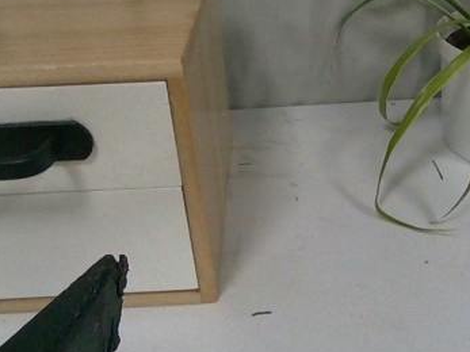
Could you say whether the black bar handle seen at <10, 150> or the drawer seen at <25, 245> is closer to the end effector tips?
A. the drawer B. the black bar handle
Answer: B
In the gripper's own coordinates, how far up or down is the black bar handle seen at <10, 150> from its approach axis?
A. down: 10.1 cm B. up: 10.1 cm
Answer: A
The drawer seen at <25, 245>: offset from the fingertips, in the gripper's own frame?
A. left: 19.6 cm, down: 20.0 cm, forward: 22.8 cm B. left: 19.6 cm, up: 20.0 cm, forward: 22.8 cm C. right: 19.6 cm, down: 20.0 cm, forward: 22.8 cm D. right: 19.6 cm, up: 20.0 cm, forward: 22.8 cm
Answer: A
